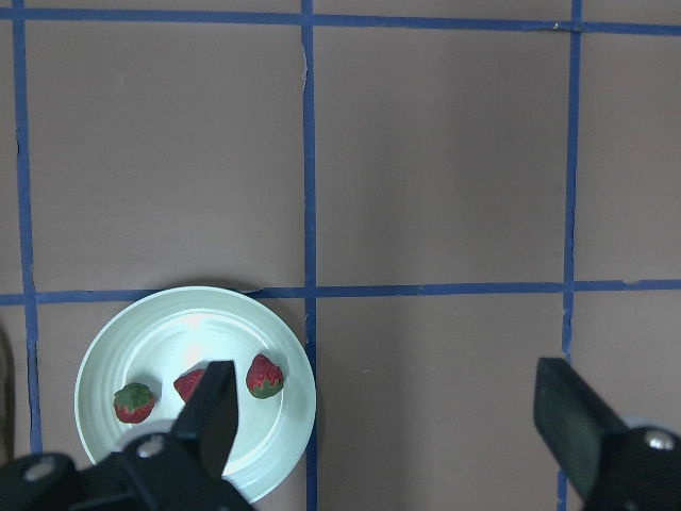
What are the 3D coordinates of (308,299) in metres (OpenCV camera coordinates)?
(-0.036, 0.041, 0.441)

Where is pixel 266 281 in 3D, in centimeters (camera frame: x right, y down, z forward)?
(-7.2, 2.4, 43.7)

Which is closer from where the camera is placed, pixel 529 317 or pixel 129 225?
pixel 129 225

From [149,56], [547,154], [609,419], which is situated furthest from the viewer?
[547,154]

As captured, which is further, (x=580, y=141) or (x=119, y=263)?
(x=580, y=141)

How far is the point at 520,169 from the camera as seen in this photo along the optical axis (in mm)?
450

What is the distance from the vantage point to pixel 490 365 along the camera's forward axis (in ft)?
1.505

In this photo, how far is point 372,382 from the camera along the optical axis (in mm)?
451

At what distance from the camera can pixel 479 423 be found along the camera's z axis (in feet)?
1.514

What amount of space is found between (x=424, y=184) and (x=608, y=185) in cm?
17.3

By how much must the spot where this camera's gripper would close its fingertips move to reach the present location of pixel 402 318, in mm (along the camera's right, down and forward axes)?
(37, 20, 290)

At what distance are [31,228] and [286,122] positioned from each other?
233 mm

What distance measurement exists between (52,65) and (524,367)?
0.488 m

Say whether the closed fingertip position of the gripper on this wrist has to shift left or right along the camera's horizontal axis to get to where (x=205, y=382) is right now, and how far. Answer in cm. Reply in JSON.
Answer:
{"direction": "left", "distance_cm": 4.9}

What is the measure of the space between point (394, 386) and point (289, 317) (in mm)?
114

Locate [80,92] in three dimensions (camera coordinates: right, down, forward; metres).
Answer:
(-0.225, -0.135, 0.415)

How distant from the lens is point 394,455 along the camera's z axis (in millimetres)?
457

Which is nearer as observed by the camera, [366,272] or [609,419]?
[609,419]

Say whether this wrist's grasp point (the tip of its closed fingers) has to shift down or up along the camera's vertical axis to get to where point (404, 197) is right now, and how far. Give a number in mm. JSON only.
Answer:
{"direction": "up", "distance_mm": 89}

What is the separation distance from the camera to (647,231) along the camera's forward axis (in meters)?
0.465

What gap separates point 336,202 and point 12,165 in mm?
273

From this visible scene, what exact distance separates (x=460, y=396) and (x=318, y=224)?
20.5 centimetres

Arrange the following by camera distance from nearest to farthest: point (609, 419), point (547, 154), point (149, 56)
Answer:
1. point (609, 419)
2. point (149, 56)
3. point (547, 154)

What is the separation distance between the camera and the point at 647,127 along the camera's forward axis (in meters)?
0.458

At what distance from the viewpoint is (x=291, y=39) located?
42.6 centimetres

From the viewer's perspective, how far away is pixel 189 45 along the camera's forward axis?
16.52 inches

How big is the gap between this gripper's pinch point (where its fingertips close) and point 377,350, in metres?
0.295
